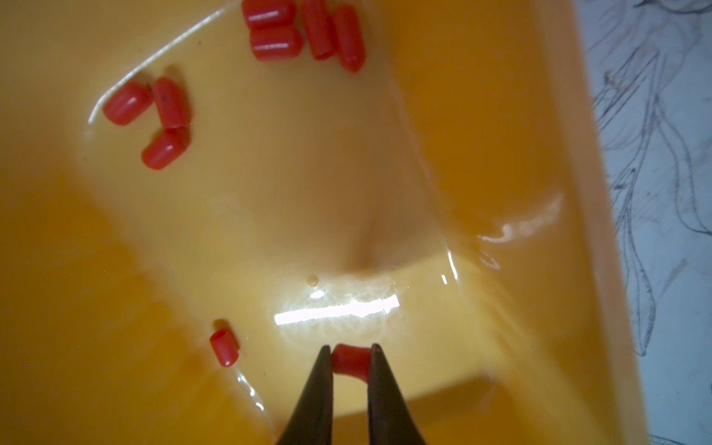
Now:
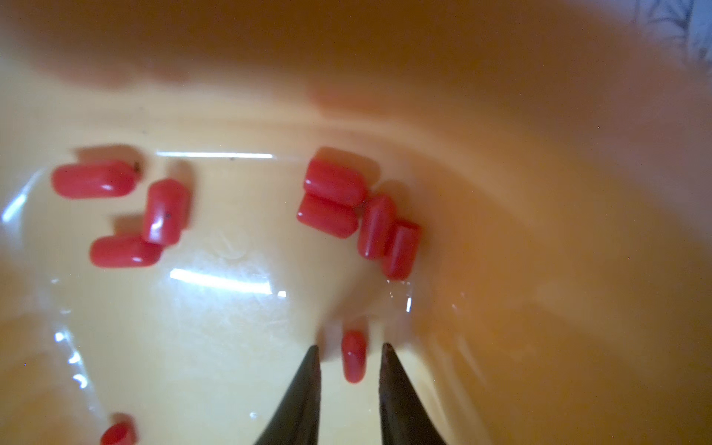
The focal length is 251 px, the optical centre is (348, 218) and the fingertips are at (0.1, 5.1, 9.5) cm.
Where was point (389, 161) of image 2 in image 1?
out of view
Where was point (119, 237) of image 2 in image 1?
[155, 139]
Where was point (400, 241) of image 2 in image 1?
[341, 25]
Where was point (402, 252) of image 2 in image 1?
[348, 34]
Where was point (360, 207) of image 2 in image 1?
[297, 19]
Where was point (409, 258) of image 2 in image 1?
[353, 33]
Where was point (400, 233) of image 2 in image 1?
[338, 17]
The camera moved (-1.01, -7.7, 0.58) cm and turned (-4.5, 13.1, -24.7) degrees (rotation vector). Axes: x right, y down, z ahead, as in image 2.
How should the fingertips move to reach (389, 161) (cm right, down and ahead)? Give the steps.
In image 1: out of view, so can't triangulate
Estimated depth ≈ 7.6 cm
Right of the camera = (x − centre x) × depth / focal length = (389 − 348) × 7.6 / 251 = 1.2 cm
Down from the camera = (y − centre y) × depth / focal length = (161 − 218) × 7.6 / 251 = -1.7 cm
Offset = (right, down, depth) − fingertips = (1.2, -1.7, 7.6) − (0.1, 5.1, 9.5) = (1.1, -6.8, -1.9) cm
Would the fingertips close on that exact spot? no
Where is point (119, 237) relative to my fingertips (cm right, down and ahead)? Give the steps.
In image 1: (155, 139)
Lens distortion: small
With the camera's turn undone = (155, 139) rotated by (4.5, -13.1, 24.7) degrees = (107, -13)
Shift in y = -13 − 237 = -250 px
Pixels from centre = -13 − 218 = -231 px
Depth = (focal length × move down − pixels from centre × move ahead) / shift = (251 × (-7.7) − (-231) × 0.58) / (-250) = (-1932.7 − (-133.98)) / (-250) = -1798.72 / (-250) = 7.2 cm
Right of the camera = (x − centre x) × depth / focal length = (119 − 348) × 7.2 / 251 = -6.6 cm
Down from the camera = (y − centre y) × depth / focal length = (237 − 218) × 7.2 / 251 = 0.5 cm
Offset = (right, down, depth) − fingertips = (-6.6, 0.5, 7.2) − (0.1, 5.1, 9.5) = (-6.7, -4.6, -2.3) cm
Would the fingertips close on that exact spot? no
